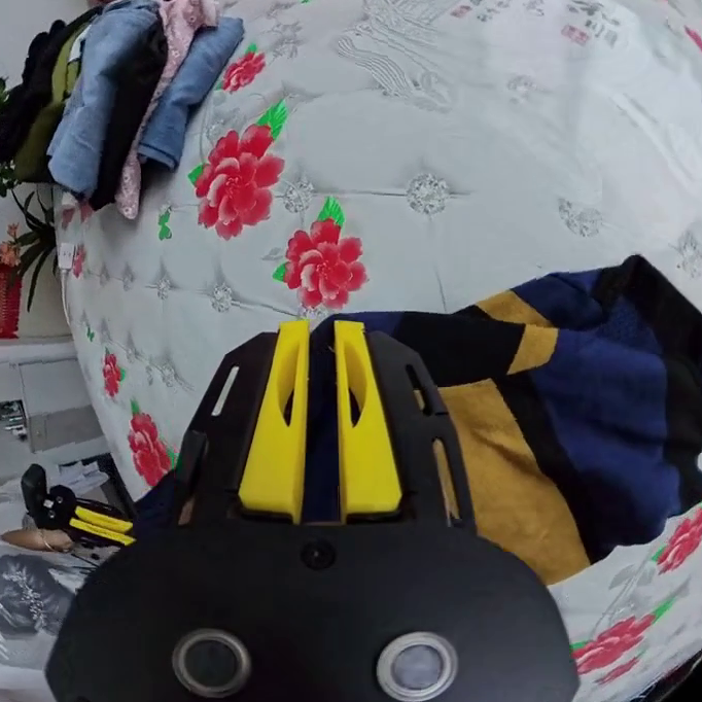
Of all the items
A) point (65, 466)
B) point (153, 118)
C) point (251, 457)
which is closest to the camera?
point (251, 457)

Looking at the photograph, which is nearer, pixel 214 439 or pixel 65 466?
pixel 214 439

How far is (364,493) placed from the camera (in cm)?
6.4

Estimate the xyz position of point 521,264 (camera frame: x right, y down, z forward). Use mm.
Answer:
(117, -56, 175)

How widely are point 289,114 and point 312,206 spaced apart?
0.115 m

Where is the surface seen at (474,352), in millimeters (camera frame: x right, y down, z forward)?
(75, 1, 171)

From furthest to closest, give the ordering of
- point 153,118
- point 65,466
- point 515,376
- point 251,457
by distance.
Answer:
1. point 65,466
2. point 153,118
3. point 515,376
4. point 251,457

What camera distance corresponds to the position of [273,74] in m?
0.228

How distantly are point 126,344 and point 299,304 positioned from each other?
1.057 feet

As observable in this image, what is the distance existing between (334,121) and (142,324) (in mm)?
350

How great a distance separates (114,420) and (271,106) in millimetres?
530

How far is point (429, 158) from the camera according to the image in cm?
18.8

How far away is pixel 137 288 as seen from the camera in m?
0.335

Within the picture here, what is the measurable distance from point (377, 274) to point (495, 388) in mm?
115

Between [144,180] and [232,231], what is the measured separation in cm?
24.6

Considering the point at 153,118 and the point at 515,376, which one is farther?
the point at 153,118

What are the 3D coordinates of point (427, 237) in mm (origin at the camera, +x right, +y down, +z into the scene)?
(57, -80, 196)

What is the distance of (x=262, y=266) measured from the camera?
0.250 m

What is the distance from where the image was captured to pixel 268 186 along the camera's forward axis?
24.1 cm

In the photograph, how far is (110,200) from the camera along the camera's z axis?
10.89 inches

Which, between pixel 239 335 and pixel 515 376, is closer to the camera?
pixel 515 376

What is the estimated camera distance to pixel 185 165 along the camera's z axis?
286 mm

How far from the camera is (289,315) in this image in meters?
0.242
